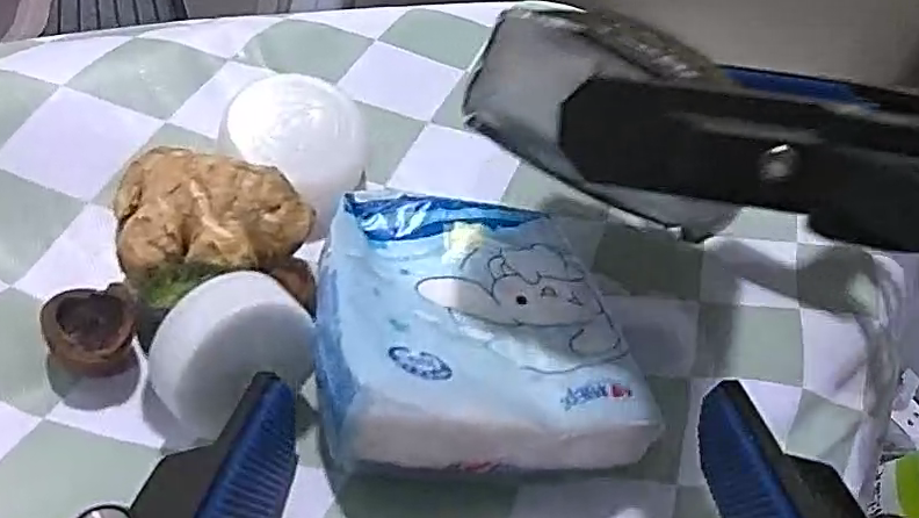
Question: Which way does the white lid slide in the picture if it's pulled toward the light blue tissue pack, right or left?
Answer: right

Question: Sweeping across the image from its left edge, which of the walnut shell or the white cup would the gripper draw level with first?
Answer: the walnut shell

Question: Would it be a mistake to say the light blue tissue pack is smaller than the walnut shell?
Answer: yes

Question: If the light blue tissue pack and the walnut shell got mixed up and traded places, where would the light blue tissue pack sit relative to the walnut shell afterward, left or right?
Answer: left

Question: If you read the image row by row starting at the top edge, which of the white lid or the ginger root comes up first?
Answer: the ginger root

Question: Dragging the white cup to the left in the image: away from the centre or toward the centre?
Answer: away from the centre

